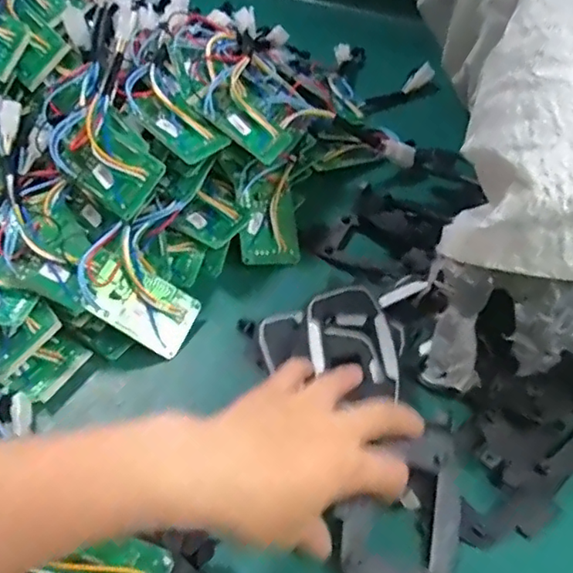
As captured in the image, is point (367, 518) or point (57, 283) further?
point (57, 283)

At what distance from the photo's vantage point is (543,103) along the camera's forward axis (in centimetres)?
31.1

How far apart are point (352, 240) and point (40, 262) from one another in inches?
9.69

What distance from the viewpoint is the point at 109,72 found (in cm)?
46.3

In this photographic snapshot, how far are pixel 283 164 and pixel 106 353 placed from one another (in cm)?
21.2

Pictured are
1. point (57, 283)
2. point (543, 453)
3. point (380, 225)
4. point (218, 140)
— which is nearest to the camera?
point (543, 453)

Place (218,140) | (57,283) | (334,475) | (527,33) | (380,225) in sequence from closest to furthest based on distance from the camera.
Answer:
(334,475), (527,33), (57,283), (218,140), (380,225)

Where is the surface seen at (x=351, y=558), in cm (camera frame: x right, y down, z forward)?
(3.5, 14.5, 31.6)

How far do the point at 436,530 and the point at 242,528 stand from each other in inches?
5.01

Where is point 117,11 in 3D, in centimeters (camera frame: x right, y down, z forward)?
(-14.0, -22.8, 48.1)

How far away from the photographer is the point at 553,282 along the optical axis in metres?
0.311

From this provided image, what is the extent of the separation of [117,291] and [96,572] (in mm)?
193

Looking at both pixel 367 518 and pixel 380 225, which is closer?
pixel 367 518

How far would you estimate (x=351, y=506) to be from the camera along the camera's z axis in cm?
33.2

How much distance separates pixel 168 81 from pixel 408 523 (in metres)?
0.375

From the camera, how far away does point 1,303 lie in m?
0.413

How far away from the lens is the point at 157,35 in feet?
1.699

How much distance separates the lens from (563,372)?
381 millimetres

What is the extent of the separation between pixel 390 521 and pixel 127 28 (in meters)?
0.420

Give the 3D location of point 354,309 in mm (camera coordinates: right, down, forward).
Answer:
(47, 16, 414)

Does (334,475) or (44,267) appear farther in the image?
(44,267)

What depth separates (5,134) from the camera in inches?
17.96

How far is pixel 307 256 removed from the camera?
48.6 centimetres
